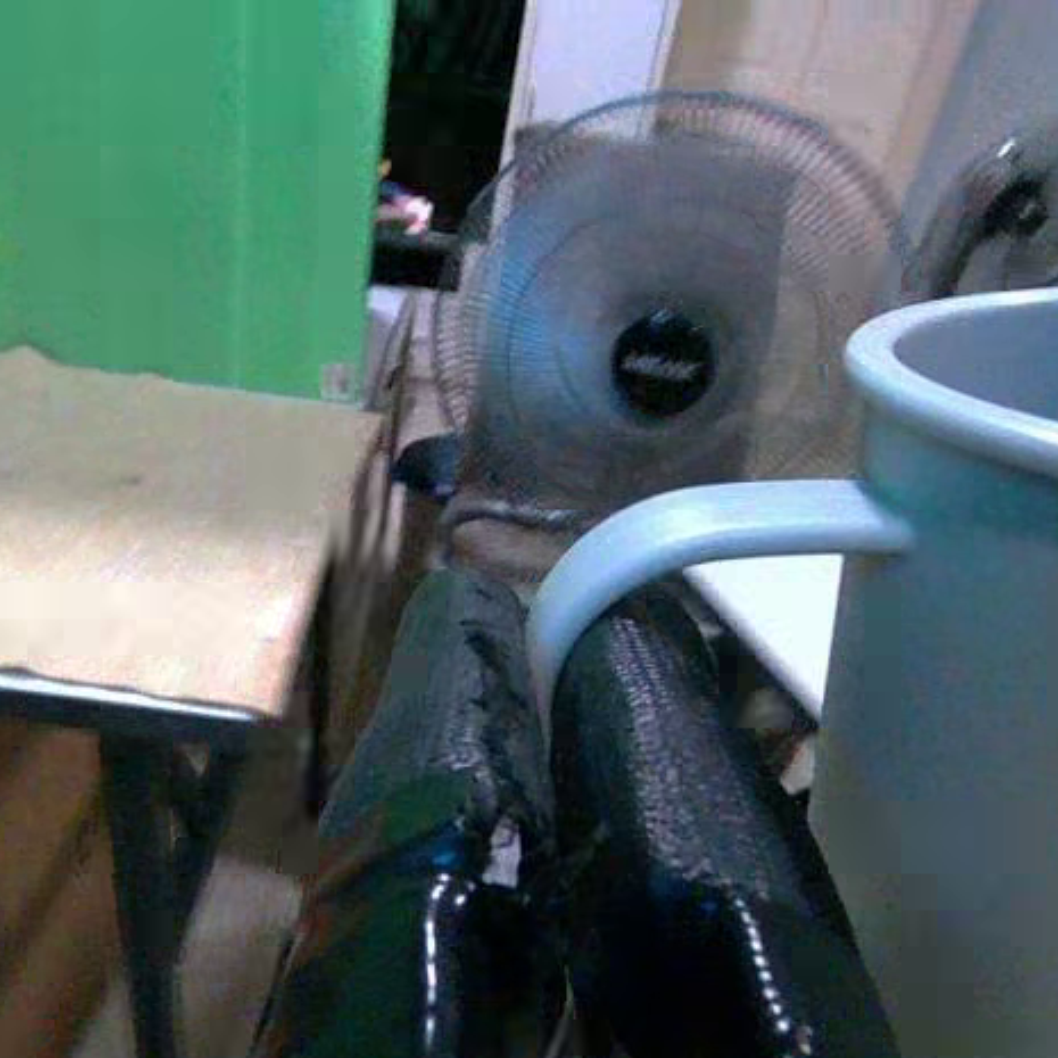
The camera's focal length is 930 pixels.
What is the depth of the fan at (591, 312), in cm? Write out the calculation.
Actual size ~ 38.6 cm
Opposite edges: (435, 323), (882, 293)
Size in pixels = sqrt((882 - 435)**2 + (323 - 293)**2) = 448 px
Distance = focal length * actual size / size in pixels = 930 * 38.6 / 448 = 80.1 cm
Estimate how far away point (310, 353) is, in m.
0.596
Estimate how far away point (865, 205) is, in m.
0.746
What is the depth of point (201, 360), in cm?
60.1
